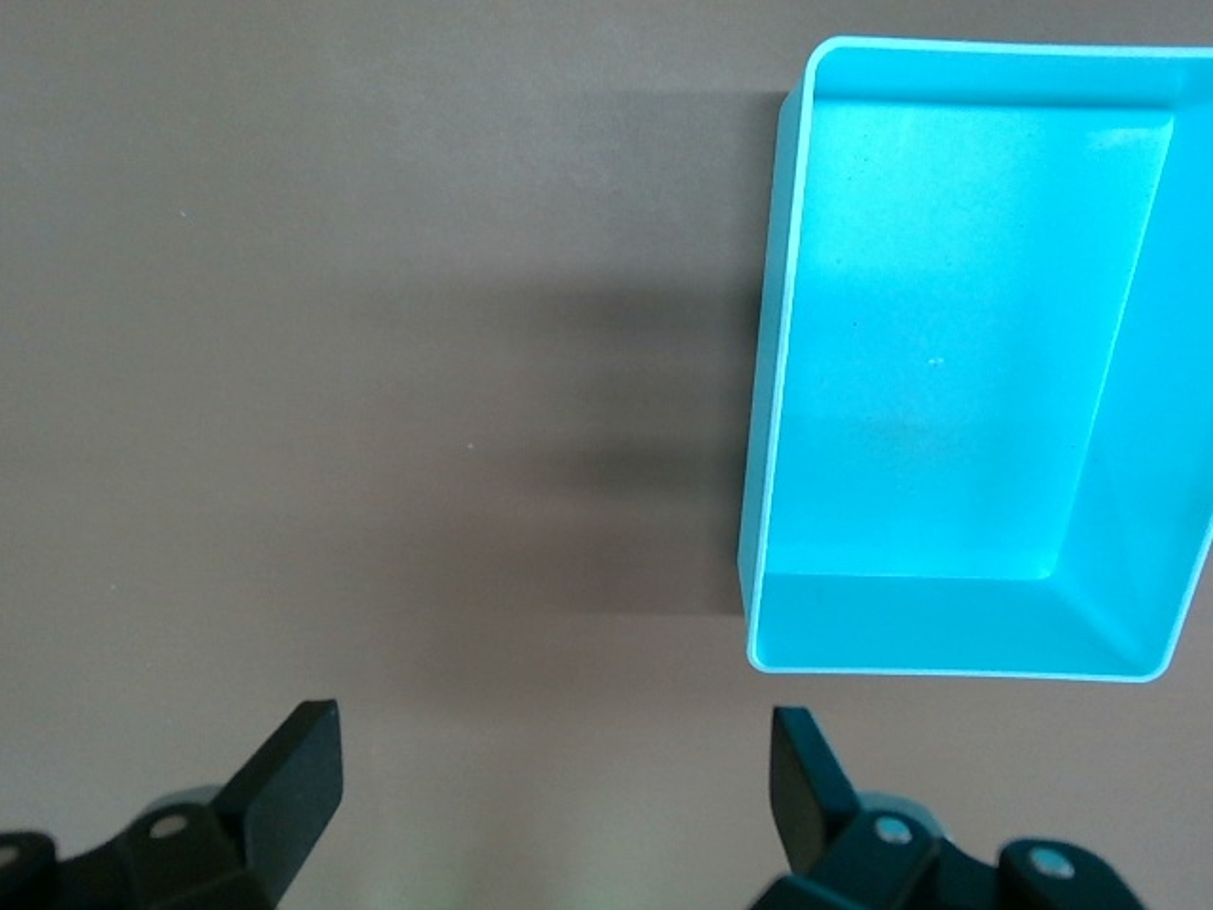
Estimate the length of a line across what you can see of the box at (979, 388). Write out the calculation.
Actual span ≈ 32.3 cm
Edge pixels: (971, 675), (989, 43)
Apparent span = √((989 − 971)² + (675 − 43)²) = 632 px
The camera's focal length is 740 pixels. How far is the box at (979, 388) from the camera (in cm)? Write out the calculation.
Distance from the camera = focal length × actual span ÷ apparent span = 740 × 32.3 ÷ 632 = 37.8 cm
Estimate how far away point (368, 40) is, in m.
0.404
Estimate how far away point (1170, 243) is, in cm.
41.2
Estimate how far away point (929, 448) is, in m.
0.477
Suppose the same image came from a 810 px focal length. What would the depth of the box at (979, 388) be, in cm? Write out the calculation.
Distance from the camera = focal length × actual span ÷ apparent span = 810 × 32.3 ÷ 632 = 41.4 cm
